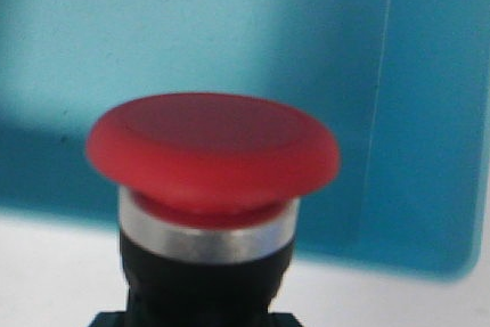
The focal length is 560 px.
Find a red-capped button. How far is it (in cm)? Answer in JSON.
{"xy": [215, 154], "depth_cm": 7.9}
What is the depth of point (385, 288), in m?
0.317
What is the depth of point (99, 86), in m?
0.306
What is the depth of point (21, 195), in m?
0.299
